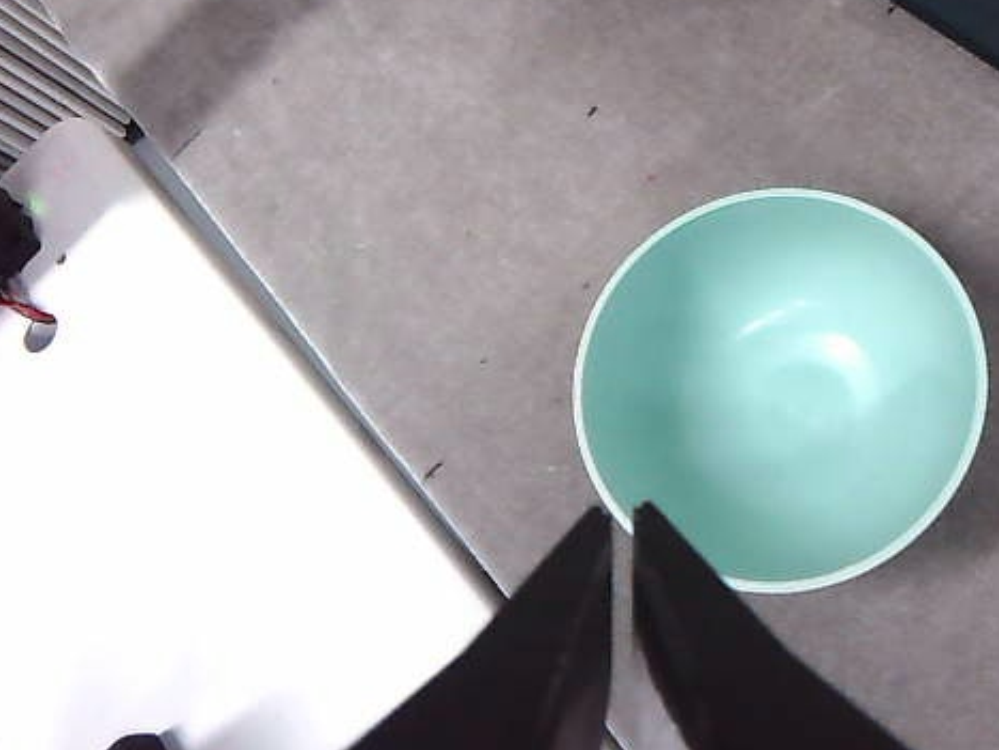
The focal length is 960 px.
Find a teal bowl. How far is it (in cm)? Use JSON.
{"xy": [782, 375], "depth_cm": 33.3}
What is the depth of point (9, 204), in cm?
47.6
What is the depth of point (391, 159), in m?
0.424
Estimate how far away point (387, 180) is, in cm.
42.0
